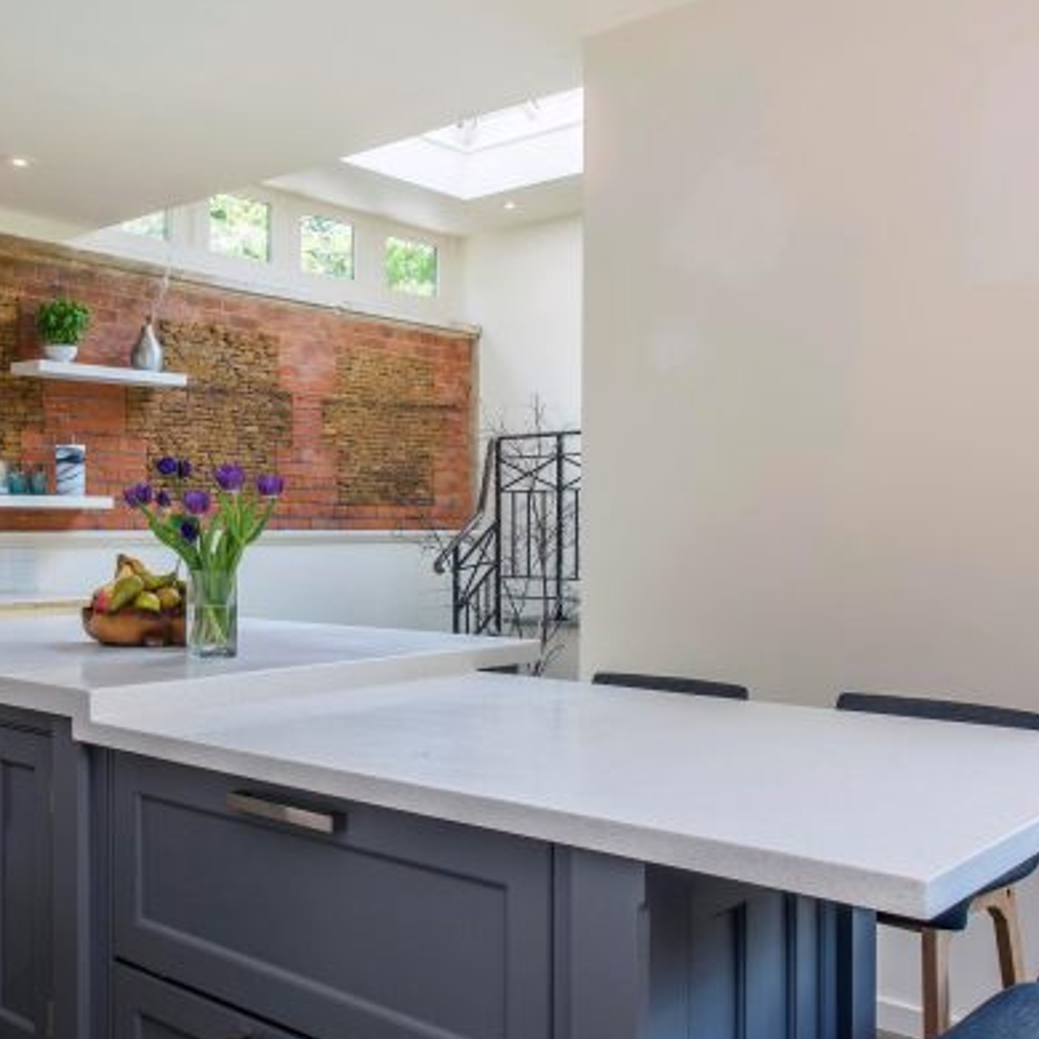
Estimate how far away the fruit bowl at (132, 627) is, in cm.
292.4
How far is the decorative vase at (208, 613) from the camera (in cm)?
271.9
